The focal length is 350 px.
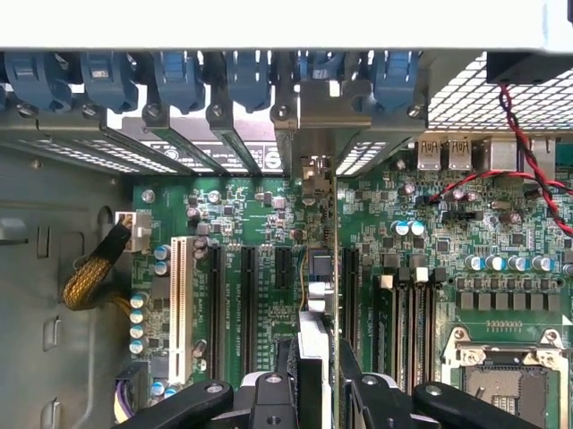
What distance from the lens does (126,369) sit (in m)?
0.209

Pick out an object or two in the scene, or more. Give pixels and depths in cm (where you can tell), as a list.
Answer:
- gpu [319,268]
- CPU socket [507,381]: 21.2 cm
- green motherboard [252,215]: 22.1 cm

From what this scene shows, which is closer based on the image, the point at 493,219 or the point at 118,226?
the point at 118,226

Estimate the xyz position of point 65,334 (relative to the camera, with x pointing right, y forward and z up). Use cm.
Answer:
(-10.8, 17.1, -5.7)

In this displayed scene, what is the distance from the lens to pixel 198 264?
219mm

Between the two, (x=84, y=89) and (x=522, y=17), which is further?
(x=84, y=89)

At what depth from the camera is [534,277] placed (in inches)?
8.47

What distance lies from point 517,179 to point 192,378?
0.224 metres

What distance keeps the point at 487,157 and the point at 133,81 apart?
0.179m

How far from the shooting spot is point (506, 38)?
0.220 ft

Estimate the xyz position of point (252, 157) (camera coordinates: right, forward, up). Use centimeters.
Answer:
(-1.6, 17.0, 2.9)

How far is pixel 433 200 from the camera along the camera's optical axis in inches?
7.79

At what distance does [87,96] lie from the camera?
4.31 inches

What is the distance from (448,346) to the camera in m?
0.215

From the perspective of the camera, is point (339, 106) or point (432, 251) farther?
point (432, 251)

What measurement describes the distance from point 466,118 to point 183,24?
142 mm

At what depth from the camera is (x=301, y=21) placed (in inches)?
2.68

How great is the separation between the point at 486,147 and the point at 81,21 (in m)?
0.196
